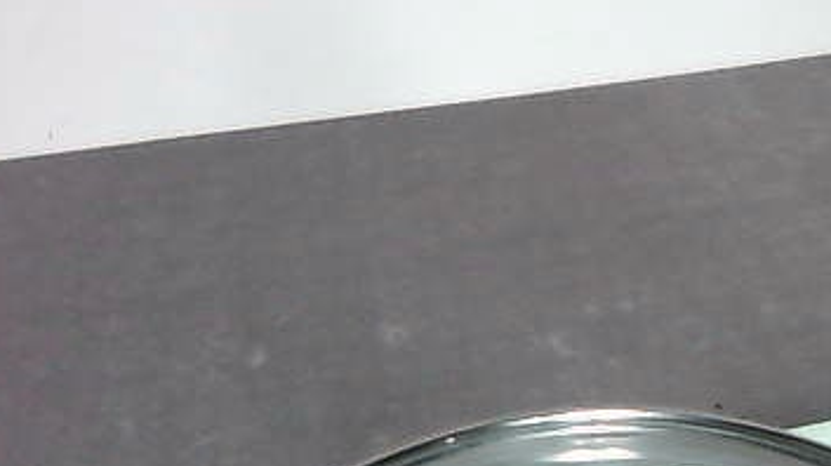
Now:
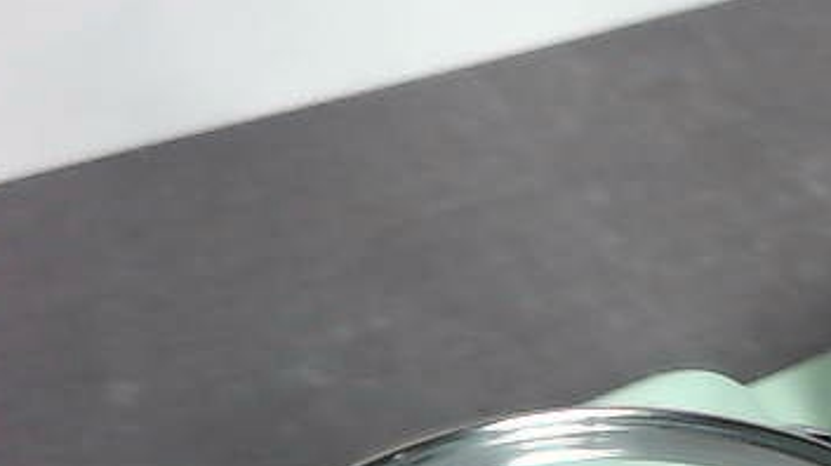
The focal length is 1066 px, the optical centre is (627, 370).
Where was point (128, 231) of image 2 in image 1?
[400, 186]
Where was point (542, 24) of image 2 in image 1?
[805, 38]
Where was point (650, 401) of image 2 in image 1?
out of view
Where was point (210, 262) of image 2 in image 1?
[472, 225]
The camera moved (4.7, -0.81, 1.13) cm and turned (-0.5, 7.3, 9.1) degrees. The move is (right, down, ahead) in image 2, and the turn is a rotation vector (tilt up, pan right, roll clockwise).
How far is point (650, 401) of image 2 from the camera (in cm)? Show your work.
Same point in image 1: out of view, so can't triangulate
Estimated depth ≈ 39.4 cm
